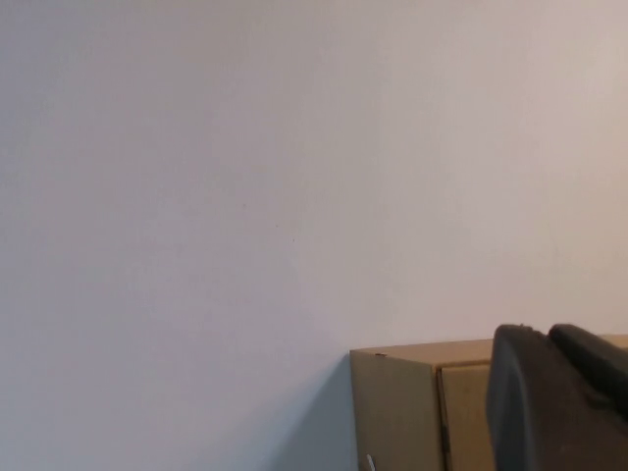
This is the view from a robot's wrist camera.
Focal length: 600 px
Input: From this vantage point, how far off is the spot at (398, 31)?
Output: 0.380 metres.
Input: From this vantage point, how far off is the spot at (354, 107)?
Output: 0.366 metres.
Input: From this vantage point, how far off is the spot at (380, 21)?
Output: 0.379 metres.
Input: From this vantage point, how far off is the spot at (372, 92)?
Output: 0.370 metres.
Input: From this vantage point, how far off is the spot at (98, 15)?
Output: 0.346 metres.
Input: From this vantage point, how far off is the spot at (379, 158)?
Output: 0.364 metres.
